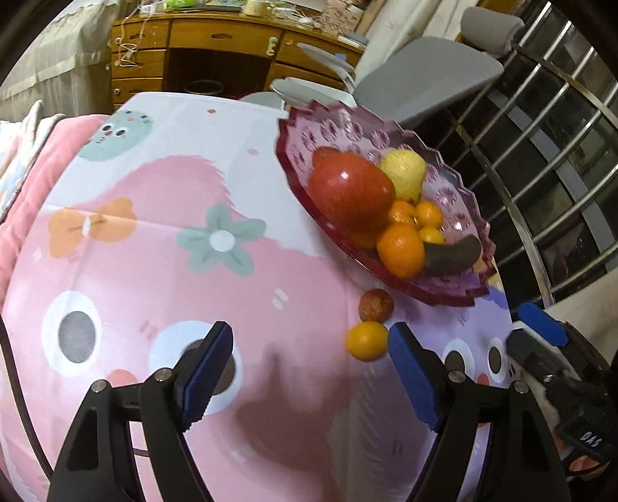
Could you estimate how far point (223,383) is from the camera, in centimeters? 14.6
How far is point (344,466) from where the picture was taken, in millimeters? 135
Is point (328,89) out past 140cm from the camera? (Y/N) N.
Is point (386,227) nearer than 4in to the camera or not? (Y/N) N.
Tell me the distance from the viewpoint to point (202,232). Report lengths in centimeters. 19.9
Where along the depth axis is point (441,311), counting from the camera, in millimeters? 248
